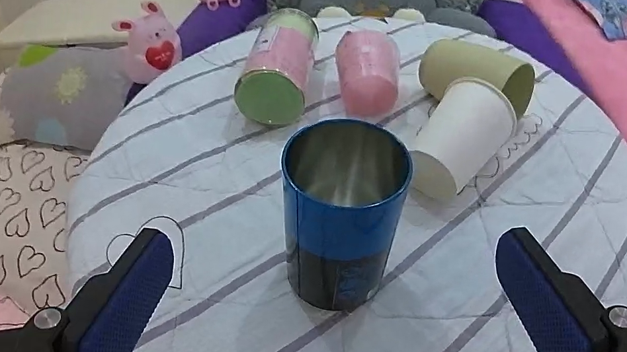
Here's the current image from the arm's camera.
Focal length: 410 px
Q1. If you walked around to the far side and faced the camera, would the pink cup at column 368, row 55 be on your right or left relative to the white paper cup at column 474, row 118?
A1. right

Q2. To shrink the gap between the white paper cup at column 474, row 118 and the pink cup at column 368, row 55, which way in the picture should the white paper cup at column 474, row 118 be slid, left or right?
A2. left

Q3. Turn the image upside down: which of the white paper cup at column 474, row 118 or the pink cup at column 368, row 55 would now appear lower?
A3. the pink cup

